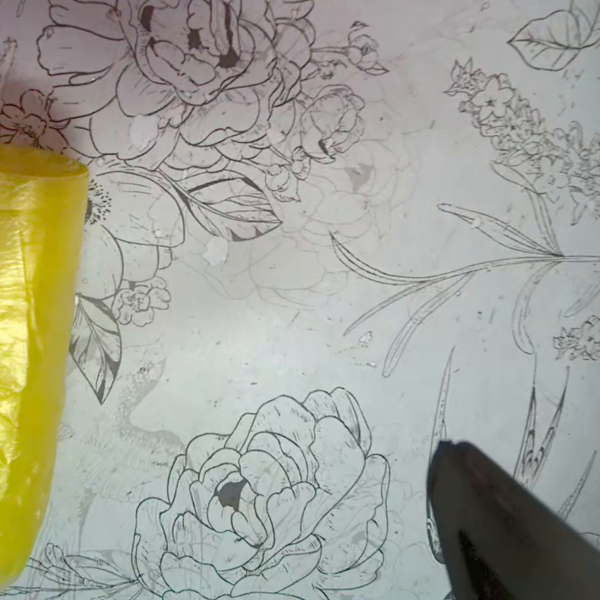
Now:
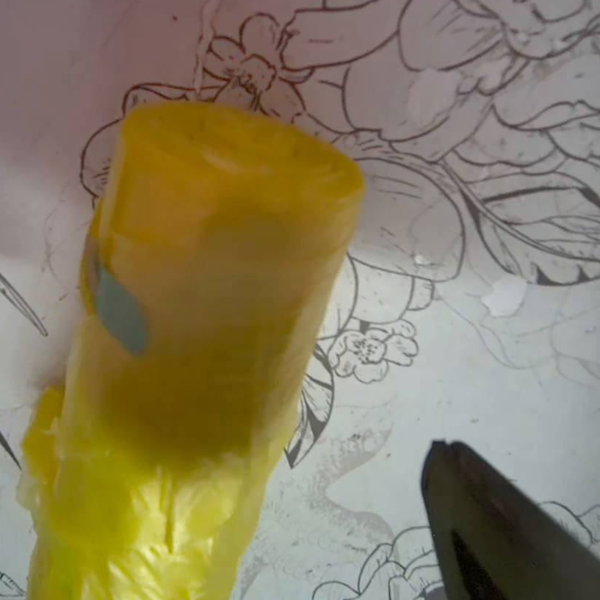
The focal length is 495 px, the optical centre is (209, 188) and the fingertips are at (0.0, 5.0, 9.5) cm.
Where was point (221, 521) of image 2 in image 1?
[19, 388]
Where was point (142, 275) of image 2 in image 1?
out of view
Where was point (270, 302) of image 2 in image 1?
[32, 241]
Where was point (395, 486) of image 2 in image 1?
[178, 405]
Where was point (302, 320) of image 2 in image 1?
[59, 254]
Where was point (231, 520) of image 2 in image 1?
[26, 389]
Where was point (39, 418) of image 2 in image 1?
out of view
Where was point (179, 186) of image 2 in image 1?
out of view
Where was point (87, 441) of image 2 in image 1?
out of view
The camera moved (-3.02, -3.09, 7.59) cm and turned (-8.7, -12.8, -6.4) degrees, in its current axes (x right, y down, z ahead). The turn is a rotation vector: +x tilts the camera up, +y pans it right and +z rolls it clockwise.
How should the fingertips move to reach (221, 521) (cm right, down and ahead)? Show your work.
Match in image 1: (19, 388)
Lens distortion: small
Without the rotation = (19, 388) rotated by (8.7, 12.8, 6.4) degrees = (128, 282)
Parallax in y = 282 - 521 = -239 px
Pixels from centre = 282 - 188 = 94 px
Depth = (focal length · move down - pixels from centre · move ahead) / parallax = (495 · (-3.09) - 94 · 7.59) / (-239) = (-1529.55 - 713.46) / (-239) = -2243.01 / (-239) = 9.4 cm
Right of the camera ≈ 0.2 cm
Down from the camera ≈ 5.9 cm
Offset = (right, down, depth) - fingertips = (0.2, 5.9, 9.4) - (0.0, 5.0, 9.5) = (0.2, 0.9, -0.1) cm
Between the fingers? yes
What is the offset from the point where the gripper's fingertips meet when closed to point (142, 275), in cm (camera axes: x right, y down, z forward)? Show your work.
Match in image 1: out of view, so can't triangulate
Estimated depth ≈ 8.2 cm
Right of the camera = (x - centre x) · depth / focal length = (142 - 209) · 8.2 / 495 = -1.1 cm
Down from the camera = (y - centre y) · depth / focal length = (275 - 188) · 8.2 / 495 = 1.4 cm
Offset = (right, down, depth) - fingertips = (-1.1, 1.4, 8.2) - (0.0, 5.0, 9.5) = (-1.1, -3.6, -1.3) cm
Between the fingers? no
